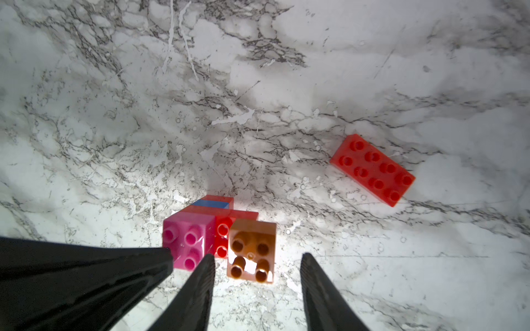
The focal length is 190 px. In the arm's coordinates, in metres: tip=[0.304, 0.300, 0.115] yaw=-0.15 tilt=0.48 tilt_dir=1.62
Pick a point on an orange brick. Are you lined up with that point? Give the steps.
Orange brick: pixel (252, 251)
Going straight down, the gripper lands at: (264, 243)
Offset right in the image ≈ -0.008 m
Offset up in the image ≈ -0.005 m
Image right, in the arm's axes = (cos(yaw), sin(yaw)) = (cos(-0.15), sin(-0.15)) = (0.989, -0.149)
Image up, in the arm's axes = (-sin(yaw), cos(yaw)) = (0.149, 0.989)
Move = offset right · image right + offset up · image up = -0.008 · (0.989, -0.149) + (-0.005) · (0.149, 0.989) = (-0.009, -0.004) m
New position = tip + move = (0.304, 0.300) + (-0.009, -0.004) = (0.295, 0.296) m
Length of the move = √((-0.009)² + (-0.004)²) = 0.010 m
Lined up (within 0.02 m)? 0.010 < 0.02, so yes
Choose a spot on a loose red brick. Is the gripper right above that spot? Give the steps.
Loose red brick: pixel (373, 169)
Going straight down, the gripper lands at: (264, 243)
Offset right in the image ≈ 0.093 m
Offset up in the image ≈ 0.044 m
Image right, in the arm's axes = (cos(yaw), sin(yaw)) = (cos(-0.15), sin(-0.15)) = (0.989, -0.149)
Image up, in the arm's axes = (-sin(yaw), cos(yaw)) = (0.149, 0.989)
Move = offset right · image right + offset up · image up = 0.093 · (0.989, -0.149) + 0.044 · (0.149, 0.989) = (0.099, 0.030) m
New position = tip + move = (0.304, 0.300) + (0.099, 0.030) = (0.403, 0.330) m
Length of the move = √(0.099² + 0.030²) = 0.103 m
Lined up (within 0.02 m)? 0.103 ≥ 0.02, so no
